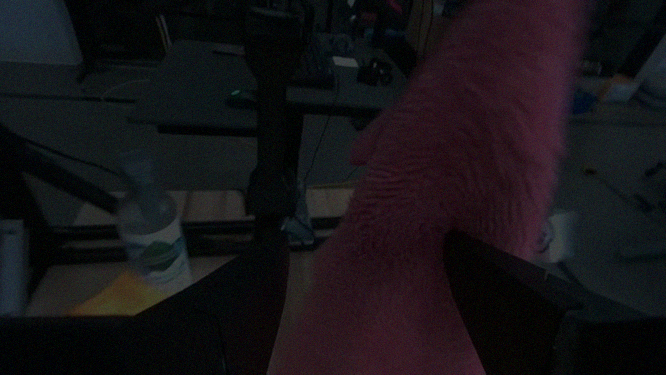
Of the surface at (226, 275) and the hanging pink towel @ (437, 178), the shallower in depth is the surface at (226, 275).
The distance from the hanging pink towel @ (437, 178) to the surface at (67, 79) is 147.3 in.
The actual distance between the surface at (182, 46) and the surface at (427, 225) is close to 55.6 in.
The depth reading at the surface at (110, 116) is 99.7 in.
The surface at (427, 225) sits 4.5 in from the camera.
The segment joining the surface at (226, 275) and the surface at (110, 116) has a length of 119.8 in.
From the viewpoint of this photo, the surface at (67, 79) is 112.6 in away.
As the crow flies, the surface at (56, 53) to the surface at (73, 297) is 134.3 in.
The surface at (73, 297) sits 20.7 in from the camera.
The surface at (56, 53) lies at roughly 114.5 in from the camera.
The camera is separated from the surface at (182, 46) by 49.6 in.
